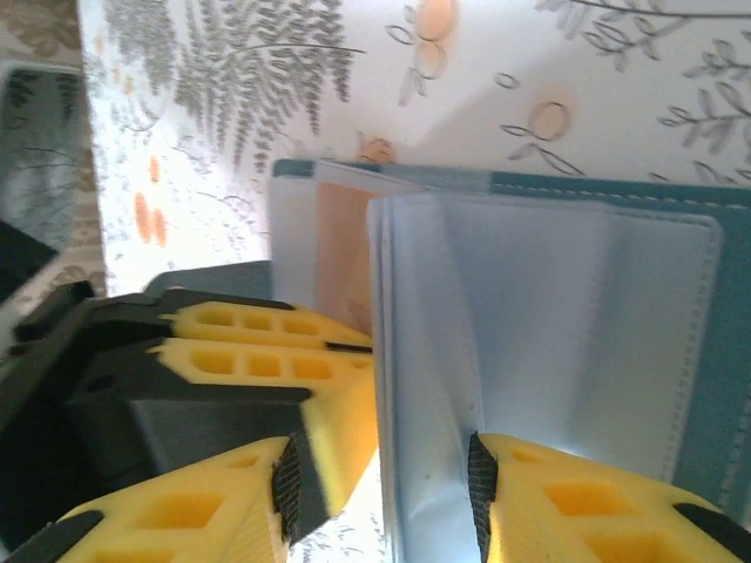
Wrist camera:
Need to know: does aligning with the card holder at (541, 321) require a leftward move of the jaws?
No.

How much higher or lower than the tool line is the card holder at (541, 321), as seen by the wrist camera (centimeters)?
2.0 cm up.

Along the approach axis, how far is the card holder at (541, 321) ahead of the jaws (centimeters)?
2.0 cm.

